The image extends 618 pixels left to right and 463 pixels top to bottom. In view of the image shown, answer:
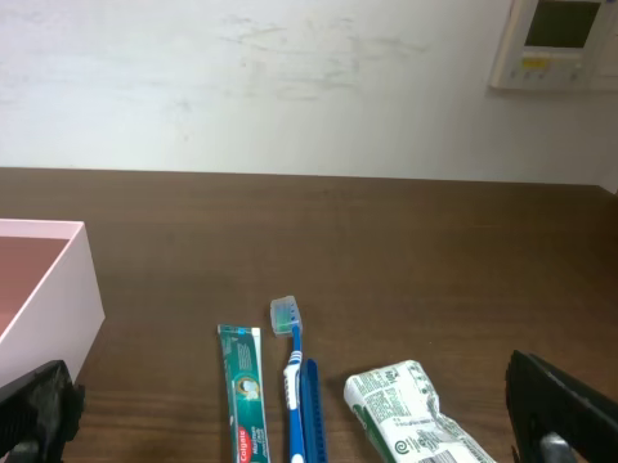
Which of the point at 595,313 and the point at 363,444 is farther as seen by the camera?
the point at 595,313

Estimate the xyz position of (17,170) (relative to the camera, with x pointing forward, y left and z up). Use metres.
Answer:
(0.559, 0.417, 0.087)

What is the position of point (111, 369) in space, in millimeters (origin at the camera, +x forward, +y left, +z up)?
(291, 144, -101)

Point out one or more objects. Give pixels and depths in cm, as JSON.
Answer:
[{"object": "toothpaste tube", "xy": [242, 394], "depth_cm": 26.5}, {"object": "blue toothbrush", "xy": [291, 373], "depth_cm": 29.2}, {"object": "crumpled white-and-green packet", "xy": [406, 410], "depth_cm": 25.7}]

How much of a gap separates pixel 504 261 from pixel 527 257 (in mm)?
34

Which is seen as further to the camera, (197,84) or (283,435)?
(197,84)

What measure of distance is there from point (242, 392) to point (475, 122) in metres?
0.525

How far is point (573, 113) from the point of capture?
0.636m

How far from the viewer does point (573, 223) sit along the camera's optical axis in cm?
57.0

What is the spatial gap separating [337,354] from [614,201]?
0.550 meters

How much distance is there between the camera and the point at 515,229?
541 millimetres

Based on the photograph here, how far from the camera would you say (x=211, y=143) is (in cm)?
58.9

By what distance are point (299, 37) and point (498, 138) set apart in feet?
1.083

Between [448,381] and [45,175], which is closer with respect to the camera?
[448,381]

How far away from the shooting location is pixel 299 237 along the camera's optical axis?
1.560ft

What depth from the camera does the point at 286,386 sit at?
28.7 centimetres

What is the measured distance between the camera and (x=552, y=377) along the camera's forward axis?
8.2cm

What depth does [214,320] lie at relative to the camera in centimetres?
34.6
